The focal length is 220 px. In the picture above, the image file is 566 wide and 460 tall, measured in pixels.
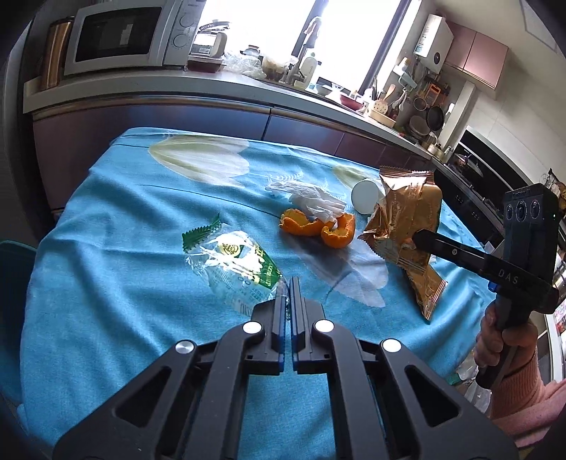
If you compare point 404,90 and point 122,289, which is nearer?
point 122,289

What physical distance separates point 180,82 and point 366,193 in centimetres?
48.6

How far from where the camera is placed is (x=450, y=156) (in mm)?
1464

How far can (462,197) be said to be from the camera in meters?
1.178

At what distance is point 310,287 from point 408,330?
0.121 m

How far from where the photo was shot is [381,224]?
0.190m

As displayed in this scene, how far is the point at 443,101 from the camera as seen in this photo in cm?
141.1

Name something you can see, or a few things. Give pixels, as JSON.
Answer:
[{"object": "clear green-printed wrapper", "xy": [241, 262]}]

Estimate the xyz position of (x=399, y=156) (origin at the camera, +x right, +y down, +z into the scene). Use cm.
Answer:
(66.7, -42.0, 109.8)

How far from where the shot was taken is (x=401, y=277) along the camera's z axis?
0.813ft

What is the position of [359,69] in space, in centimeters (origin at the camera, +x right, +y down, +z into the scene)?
(57.3, -123.1, 127.6)

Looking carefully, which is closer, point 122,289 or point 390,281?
point 122,289

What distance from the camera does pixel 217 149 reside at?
314 millimetres

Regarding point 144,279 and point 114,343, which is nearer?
point 114,343

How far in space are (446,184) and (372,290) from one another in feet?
5.136

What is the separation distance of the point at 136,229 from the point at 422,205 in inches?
10.04

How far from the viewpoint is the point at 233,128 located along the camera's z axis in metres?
0.561

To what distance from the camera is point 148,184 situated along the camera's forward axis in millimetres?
208
